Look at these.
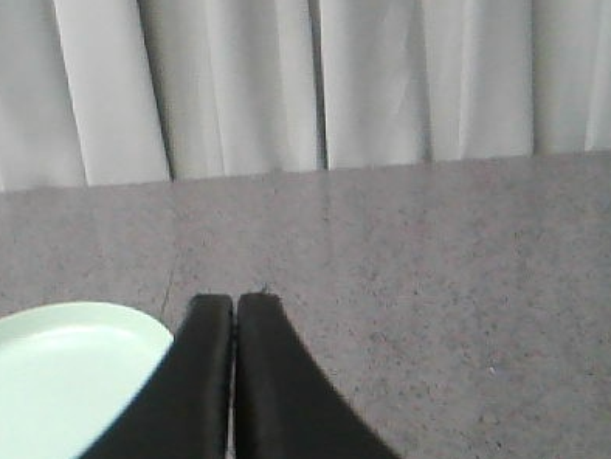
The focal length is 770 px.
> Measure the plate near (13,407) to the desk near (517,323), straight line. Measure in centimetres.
33.9
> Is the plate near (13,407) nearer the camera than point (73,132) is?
yep
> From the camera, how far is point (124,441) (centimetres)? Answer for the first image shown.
7.6
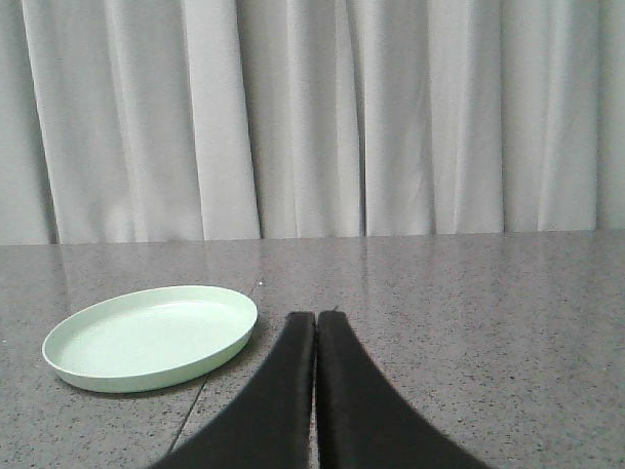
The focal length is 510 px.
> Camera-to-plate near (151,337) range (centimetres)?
45.9
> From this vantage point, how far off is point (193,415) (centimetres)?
34.3
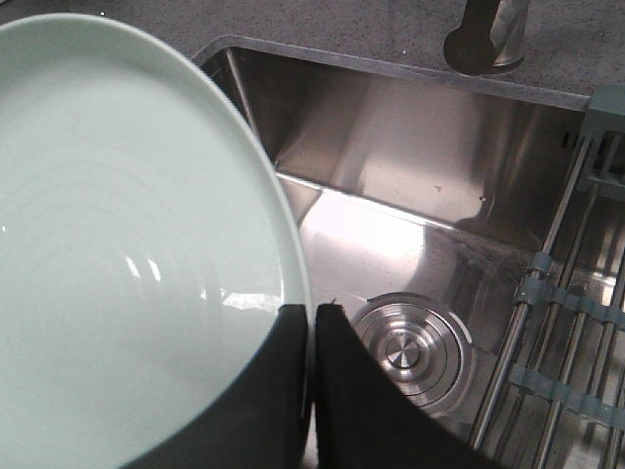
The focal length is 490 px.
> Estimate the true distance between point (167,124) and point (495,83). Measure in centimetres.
33.3
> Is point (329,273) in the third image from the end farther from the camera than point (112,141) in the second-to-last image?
nope
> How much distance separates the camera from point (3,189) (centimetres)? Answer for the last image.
17.3
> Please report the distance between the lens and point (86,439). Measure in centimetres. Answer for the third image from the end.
45.8
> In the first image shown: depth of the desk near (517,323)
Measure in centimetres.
54.8
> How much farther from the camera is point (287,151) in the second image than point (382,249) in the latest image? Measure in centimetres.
22.2
